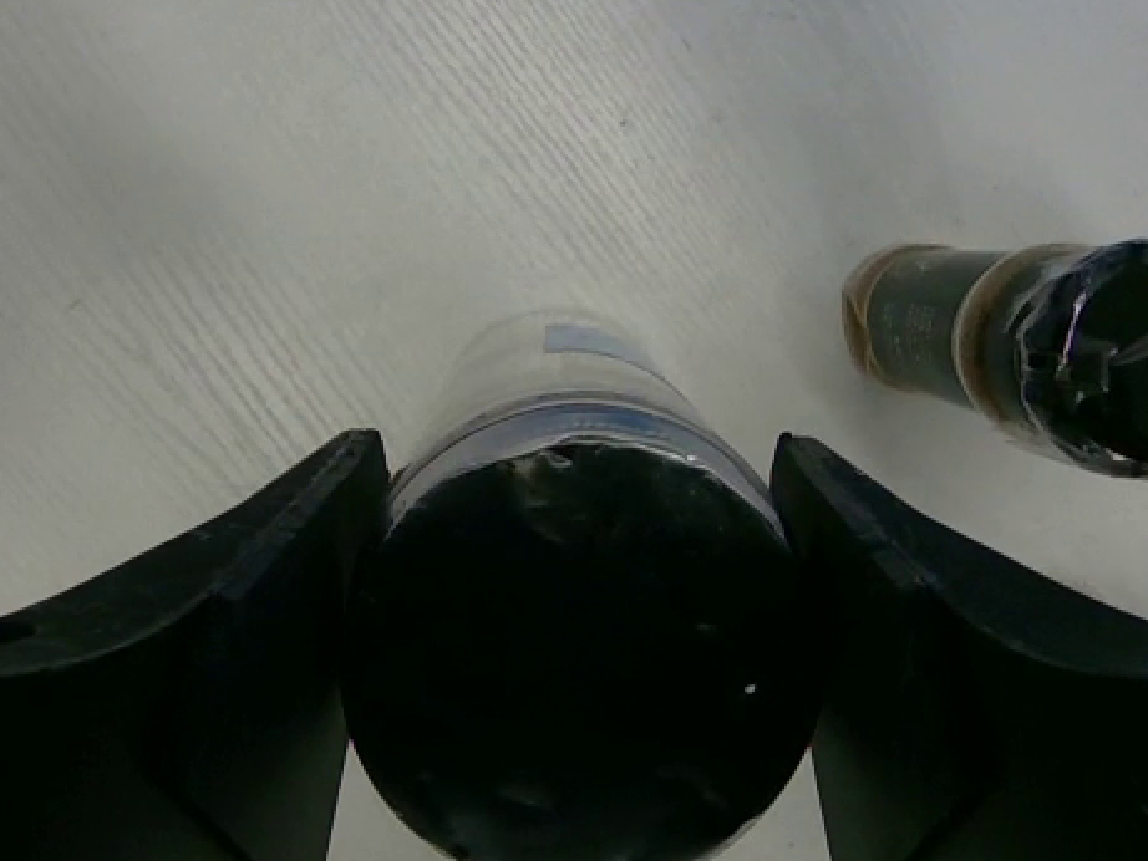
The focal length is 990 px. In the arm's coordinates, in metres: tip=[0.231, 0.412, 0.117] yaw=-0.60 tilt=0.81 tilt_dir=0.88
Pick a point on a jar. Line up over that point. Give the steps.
Jar: at (574, 648)
Spot straight below the gripper: (576, 454)
Gap right in the picture ≈ -0.004 m
Gap up in the picture ≈ -0.011 m
Picture right, in the arm's axes = (cos(yaw), sin(yaw)) = (cos(-0.60), sin(-0.60)) = (0.825, -0.565)
Picture up, in the arm's axes = (-sin(yaw), cos(yaw)) = (0.565, 0.825)
Move = gap right × picture right + gap up × picture up = -0.004 × (0.825, -0.565) + (-0.011) × (0.565, 0.825) = (-0.010, -0.007) m
Target = tip + move = (0.231, 0.412) + (-0.010, -0.007) = (0.221, 0.405) m
Length of the move = √((-0.010)² + (-0.007)²) = 0.012 m
Lined up to begin with (within 0.02 m)? 0.012 < 0.02, so yes
